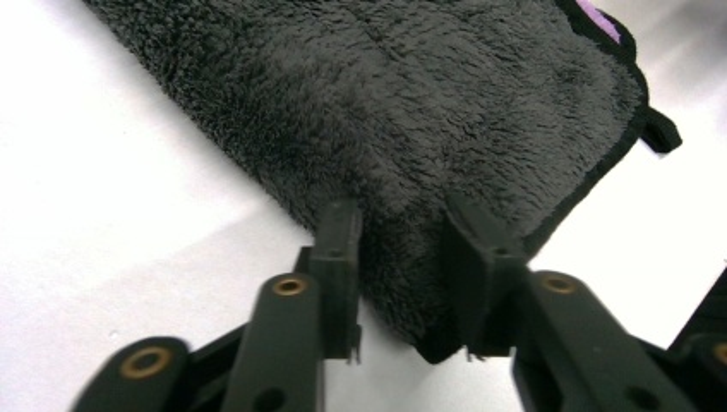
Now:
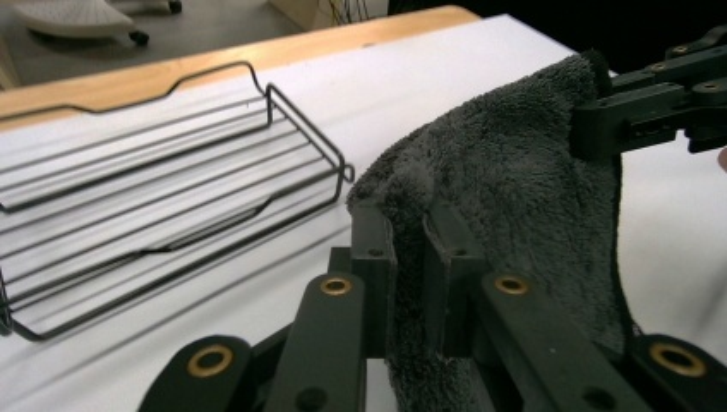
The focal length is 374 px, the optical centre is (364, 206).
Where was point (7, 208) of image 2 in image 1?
out of view
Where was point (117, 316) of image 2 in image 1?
out of view
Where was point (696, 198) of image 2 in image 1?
out of view
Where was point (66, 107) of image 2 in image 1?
out of view
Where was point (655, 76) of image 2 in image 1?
moved
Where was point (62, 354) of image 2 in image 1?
out of view
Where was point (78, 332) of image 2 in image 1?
out of view
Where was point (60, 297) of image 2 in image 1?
out of view
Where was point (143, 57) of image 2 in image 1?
out of view
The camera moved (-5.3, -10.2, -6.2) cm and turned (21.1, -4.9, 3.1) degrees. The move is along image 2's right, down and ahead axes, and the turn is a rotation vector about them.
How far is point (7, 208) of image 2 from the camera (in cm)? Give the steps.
Same point in image 1: out of view, so can't triangulate
Depth by eye ≈ 25.0 cm
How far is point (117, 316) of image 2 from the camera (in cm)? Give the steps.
Same point in image 1: out of view, so can't triangulate
Depth by eye ≈ 21.3 cm
